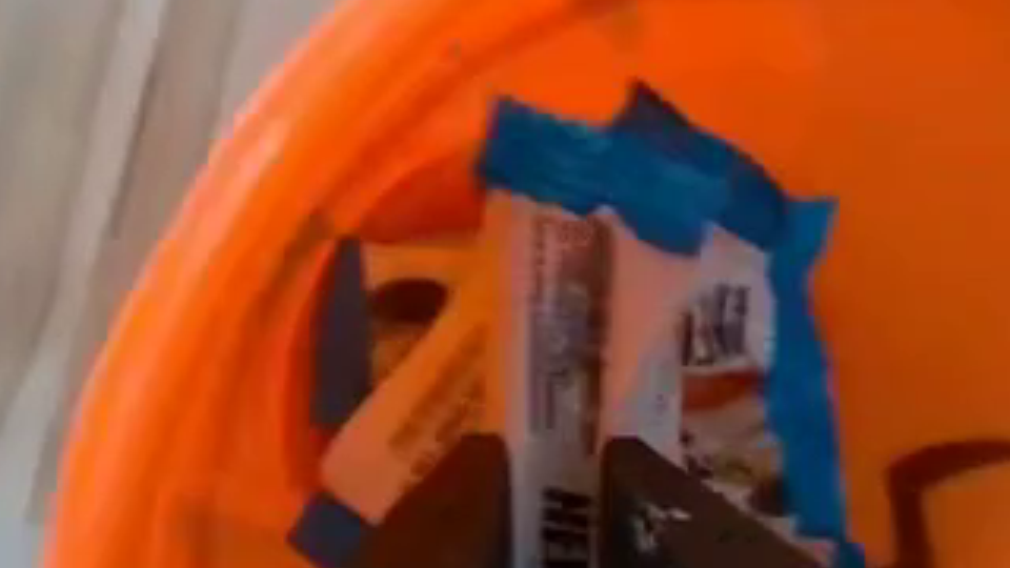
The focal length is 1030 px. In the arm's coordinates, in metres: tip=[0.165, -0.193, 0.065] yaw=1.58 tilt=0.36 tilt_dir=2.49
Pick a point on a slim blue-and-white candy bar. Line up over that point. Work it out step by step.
Slim blue-and-white candy bar: pixel (553, 367)
Where the gripper would land: (425, 388)
Error right in the image ≈ -0.005 m, ignoring height (the point only appears right of the landing spot because of the viewpoint)
Error up in the image ≈ 0.015 m
Image right, in the arm's axes = (cos(yaw), sin(yaw)) = (cos(1.58), sin(1.58)) = (-0.009, 1.000)
Image up, in the arm's axes = (-sin(yaw), cos(yaw)) = (-1.000, -0.009)
Move = error right × image right + error up × image up = -0.005 × (-0.009, 1.000) + 0.015 × (-1.000, -0.009) = (-0.015, -0.005) m
Goal = tip + move = (0.165, -0.193) + (-0.015, -0.005) = (0.150, -0.198) m
Distance to move = √((-0.015)² + (-0.005)²) = 0.016 m
Lined up already (within 0.02 m)? 0.016 < 0.02, so yes
